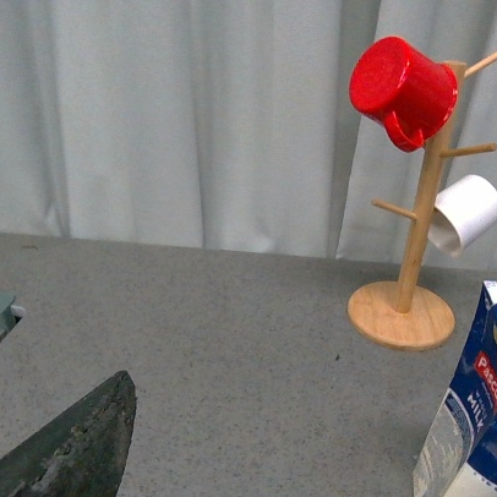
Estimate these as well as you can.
the cup seen at [408, 92], width
[a] 9.3 centimeters
[b] 4.6 centimeters
a
camera to the cup seen at [408, 92] distance pls
[a] 260.6 centimeters
[b] 139.4 centimeters
[c] 74.6 centimeters
[d] 39.9 centimeters
d
